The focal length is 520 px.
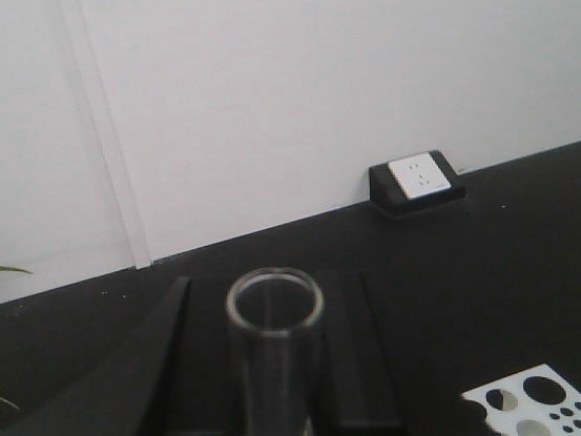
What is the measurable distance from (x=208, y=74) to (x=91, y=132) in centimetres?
19.7

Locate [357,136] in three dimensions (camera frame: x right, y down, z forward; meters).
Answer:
(0.121, -0.146, 0.924)

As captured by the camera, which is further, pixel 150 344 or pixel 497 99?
pixel 497 99

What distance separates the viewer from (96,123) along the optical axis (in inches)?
29.80

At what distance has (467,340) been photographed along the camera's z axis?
62.9 cm

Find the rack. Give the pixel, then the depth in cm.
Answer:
[542,410], 42.4 cm

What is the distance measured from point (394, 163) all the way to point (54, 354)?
0.63 m

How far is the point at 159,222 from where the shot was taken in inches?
33.72

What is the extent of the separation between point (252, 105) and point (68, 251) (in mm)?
374

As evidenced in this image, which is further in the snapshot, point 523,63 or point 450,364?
point 523,63

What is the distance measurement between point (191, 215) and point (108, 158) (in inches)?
6.61

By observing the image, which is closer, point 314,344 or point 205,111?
point 314,344

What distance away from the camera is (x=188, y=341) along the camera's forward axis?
10.0 cm

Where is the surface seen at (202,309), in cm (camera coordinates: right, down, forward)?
(-1.8, 1.9, 10.9)

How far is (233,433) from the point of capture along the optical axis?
81 millimetres

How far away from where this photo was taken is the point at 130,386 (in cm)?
8.0

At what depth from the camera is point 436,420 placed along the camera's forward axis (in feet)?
0.25

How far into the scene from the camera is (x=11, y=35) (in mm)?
678
